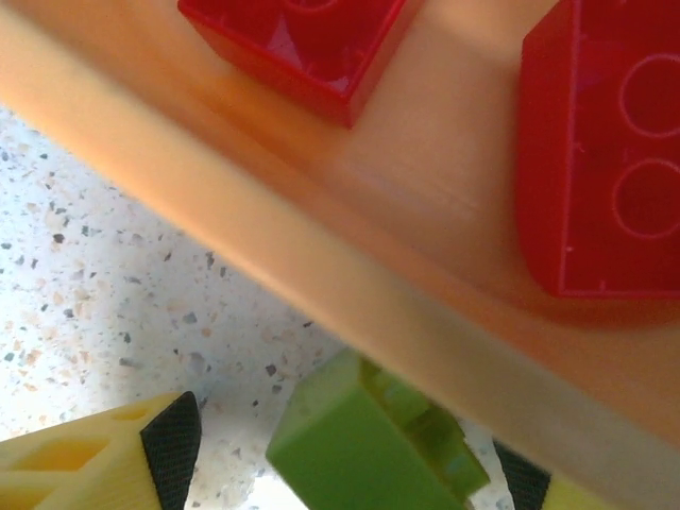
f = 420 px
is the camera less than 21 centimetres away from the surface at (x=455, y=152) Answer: Yes.
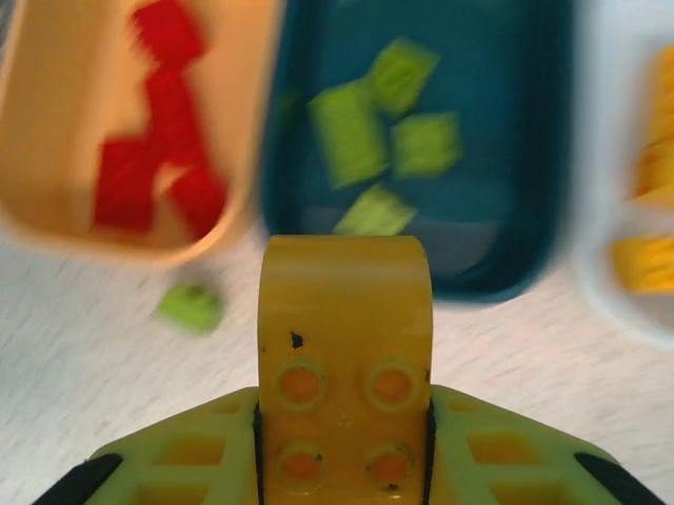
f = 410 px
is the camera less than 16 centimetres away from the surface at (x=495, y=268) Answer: No.
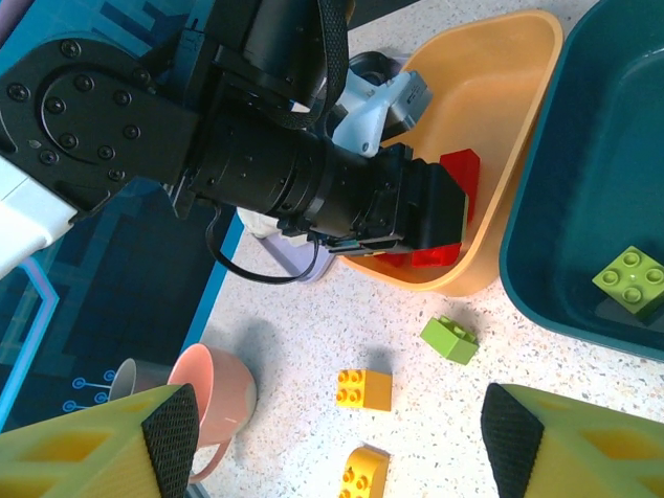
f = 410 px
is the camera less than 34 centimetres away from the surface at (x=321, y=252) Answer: No.
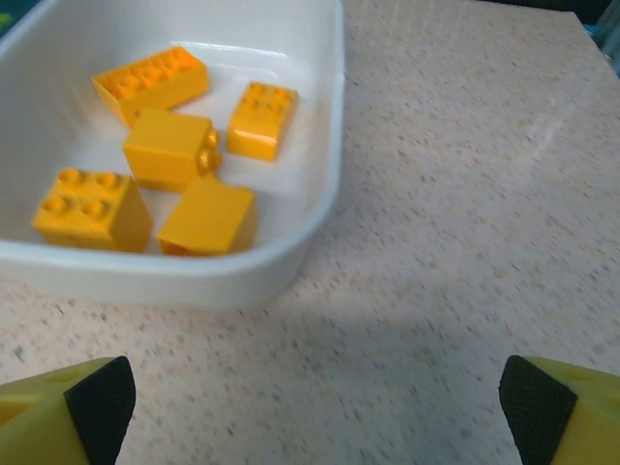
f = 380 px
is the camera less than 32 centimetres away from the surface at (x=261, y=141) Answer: Yes.
